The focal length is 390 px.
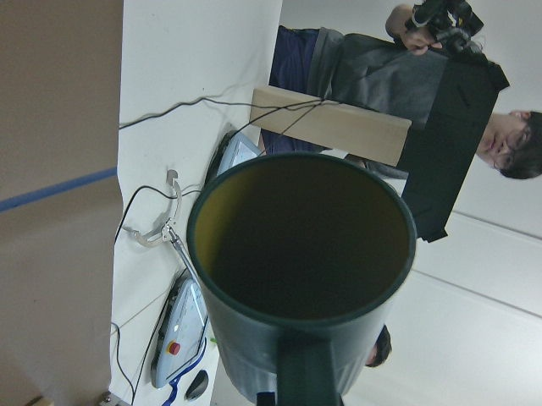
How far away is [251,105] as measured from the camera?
0.88 m

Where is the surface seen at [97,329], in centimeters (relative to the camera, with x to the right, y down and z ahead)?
(-25.3, 18.1, 57.4)

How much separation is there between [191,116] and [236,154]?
0.508 feet

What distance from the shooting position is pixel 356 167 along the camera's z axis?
146 mm

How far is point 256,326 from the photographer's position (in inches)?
4.08

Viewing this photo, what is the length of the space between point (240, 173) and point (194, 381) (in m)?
1.16

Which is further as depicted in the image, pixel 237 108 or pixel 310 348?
pixel 237 108

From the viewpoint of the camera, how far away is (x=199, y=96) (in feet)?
2.33

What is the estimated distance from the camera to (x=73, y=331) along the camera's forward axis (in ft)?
1.65

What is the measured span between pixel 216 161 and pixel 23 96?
51.2cm

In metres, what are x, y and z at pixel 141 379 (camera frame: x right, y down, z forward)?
(-0.297, 0.398, 0.897)

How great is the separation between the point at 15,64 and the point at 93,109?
0.309 ft

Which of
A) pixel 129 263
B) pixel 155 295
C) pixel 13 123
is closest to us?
pixel 13 123

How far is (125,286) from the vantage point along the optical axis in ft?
2.31

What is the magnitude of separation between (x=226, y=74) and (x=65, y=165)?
44.6 centimetres

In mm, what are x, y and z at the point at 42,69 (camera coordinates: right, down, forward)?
(-190, -113, 326)

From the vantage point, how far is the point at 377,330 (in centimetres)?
12.1

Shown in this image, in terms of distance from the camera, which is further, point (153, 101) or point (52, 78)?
point (153, 101)

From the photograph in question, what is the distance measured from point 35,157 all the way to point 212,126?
45.3 centimetres

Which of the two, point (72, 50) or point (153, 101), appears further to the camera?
point (153, 101)

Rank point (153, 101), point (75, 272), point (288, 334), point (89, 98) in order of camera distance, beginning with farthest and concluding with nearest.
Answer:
point (153, 101) > point (75, 272) > point (89, 98) > point (288, 334)

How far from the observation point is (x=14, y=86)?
312 millimetres

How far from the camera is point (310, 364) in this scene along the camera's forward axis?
0.10 meters
